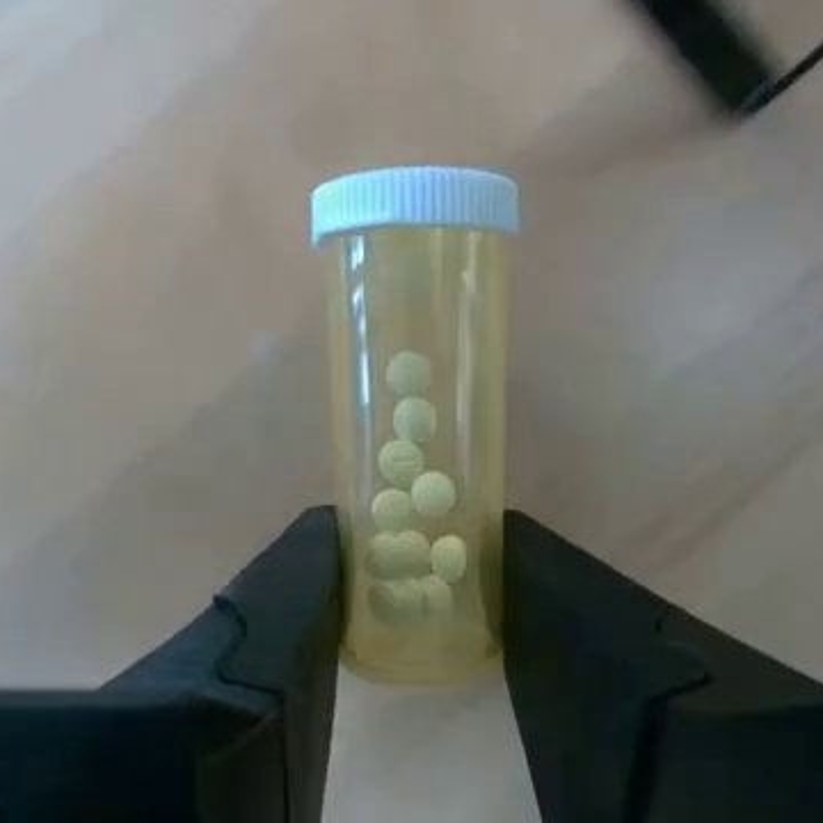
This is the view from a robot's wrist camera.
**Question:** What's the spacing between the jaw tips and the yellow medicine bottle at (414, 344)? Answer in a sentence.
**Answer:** Right now, the yellow medicine bottle is 3.2 cm from the gripper tips.

